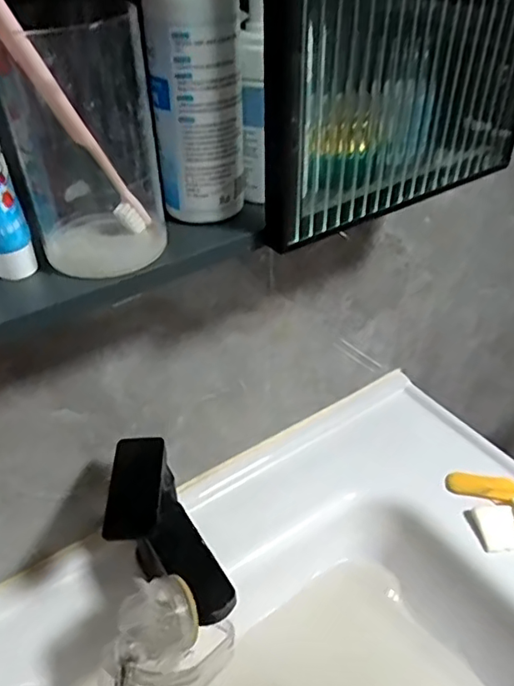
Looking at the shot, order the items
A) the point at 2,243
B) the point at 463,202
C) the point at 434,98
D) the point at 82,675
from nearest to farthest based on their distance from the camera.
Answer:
the point at 2,243 < the point at 434,98 < the point at 82,675 < the point at 463,202

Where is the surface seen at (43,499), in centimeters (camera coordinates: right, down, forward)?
(-20.3, 14.9, 51.6)

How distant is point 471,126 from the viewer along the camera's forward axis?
0.458 meters

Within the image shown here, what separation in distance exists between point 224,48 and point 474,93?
20.8 cm

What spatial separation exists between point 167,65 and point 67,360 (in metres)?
0.234

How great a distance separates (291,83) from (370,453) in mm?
450

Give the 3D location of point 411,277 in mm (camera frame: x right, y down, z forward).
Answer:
(184, -76, 702)

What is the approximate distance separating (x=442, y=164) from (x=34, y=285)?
31.3cm

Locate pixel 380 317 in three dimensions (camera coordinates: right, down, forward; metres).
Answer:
(0.149, -0.029, 0.703)

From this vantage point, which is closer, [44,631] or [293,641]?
[44,631]

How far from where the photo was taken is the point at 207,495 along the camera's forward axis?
2.102 ft

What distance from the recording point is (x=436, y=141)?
1.458 ft

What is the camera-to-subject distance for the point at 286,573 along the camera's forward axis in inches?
24.87

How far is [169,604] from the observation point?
1.350 feet

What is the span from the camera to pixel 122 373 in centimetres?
50.2

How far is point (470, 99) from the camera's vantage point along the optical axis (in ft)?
1.466

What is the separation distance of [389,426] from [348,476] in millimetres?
96

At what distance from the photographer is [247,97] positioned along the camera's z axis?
0.386m

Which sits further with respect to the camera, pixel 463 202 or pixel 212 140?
pixel 463 202

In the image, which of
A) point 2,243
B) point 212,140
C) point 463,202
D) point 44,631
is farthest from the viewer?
point 463,202

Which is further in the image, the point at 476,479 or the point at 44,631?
the point at 476,479

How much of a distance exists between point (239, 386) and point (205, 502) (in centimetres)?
14.7

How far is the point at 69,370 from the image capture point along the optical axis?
0.468 meters
